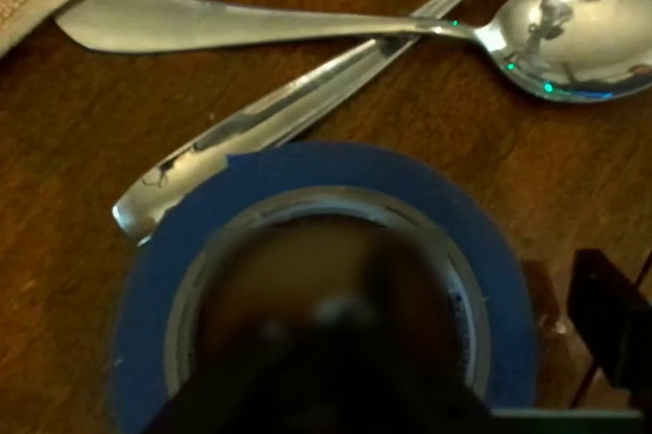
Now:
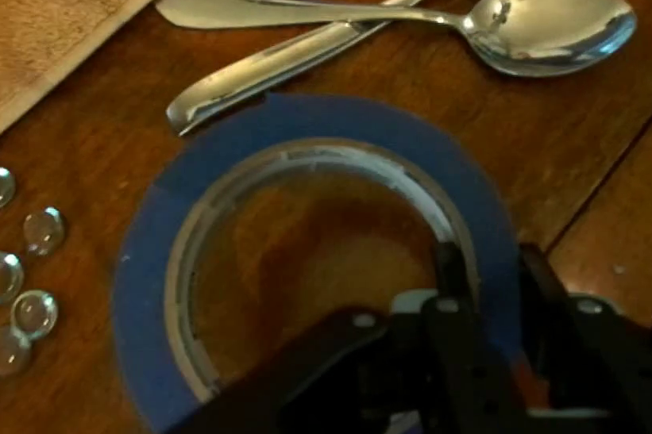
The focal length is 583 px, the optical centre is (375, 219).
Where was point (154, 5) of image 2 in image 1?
[54, 21]
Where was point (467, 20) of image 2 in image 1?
[493, 34]
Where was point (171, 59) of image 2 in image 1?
[86, 97]
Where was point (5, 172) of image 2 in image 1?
out of view
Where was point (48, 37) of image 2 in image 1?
out of view
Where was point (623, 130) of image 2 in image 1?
out of view
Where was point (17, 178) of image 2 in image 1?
out of view
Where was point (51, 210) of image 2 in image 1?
out of view
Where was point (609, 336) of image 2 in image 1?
on the gripper
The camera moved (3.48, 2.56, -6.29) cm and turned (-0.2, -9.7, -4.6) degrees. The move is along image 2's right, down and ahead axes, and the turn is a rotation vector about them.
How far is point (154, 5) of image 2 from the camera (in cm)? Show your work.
Match in image 1: (54, 21)
Lens distortion: small
Without the rotation = (54, 21) rotated by (0.2, 9.7, 4.6) degrees = (188, 13)
Disparity in x = 188 - 154 = 34 px
Pixels from centre = 188 - 375 = -187 px
Depth = (focal length * move right - pixels from centre * move ahead) / disparity = (583 * 3.48 - (-187) * (-6.29)) / 34 = (2028.84 - 1176.23) / 34 = 852.61 / 34 = 25.1 cm
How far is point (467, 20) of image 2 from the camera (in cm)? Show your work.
Match in image 1: (493, 34)
Lens distortion: small
Without the rotation = (493, 34) rotated by (0.2, 9.7, 4.6) degrees = (616, 37)
Disparity in x = 616 - 467 = 149 px
Pixels from centre = 616 - 375 = 241 px
Depth = (focal length * move right - pixels from centre * move ahead) / disparity = (583 * 3.48 - 241 * (-6.29)) / 149 = (2028.84 - (-1515.89)) / 149 = 3544.73 / 149 = 23.8 cm
